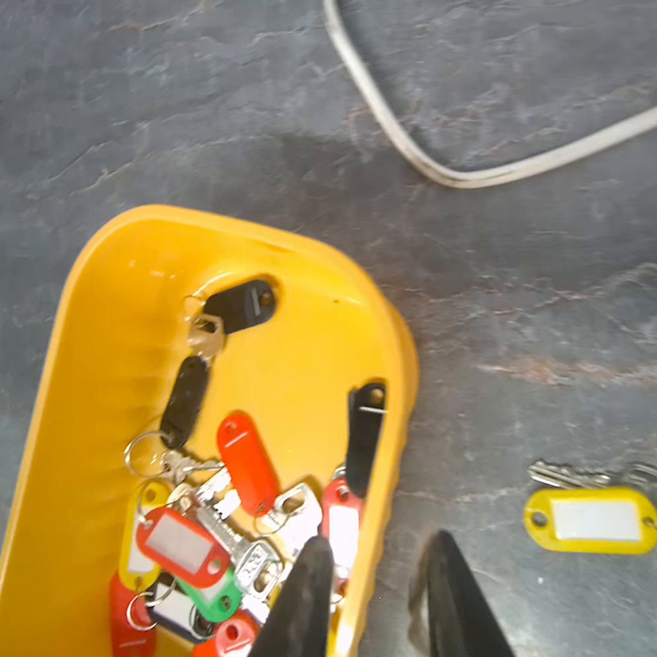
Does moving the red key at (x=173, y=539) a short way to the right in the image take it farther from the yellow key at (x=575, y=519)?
No
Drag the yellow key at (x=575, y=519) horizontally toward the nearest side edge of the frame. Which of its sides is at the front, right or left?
Right
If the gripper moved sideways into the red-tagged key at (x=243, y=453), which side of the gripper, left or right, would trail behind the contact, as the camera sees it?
Right
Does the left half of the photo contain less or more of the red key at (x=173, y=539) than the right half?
More
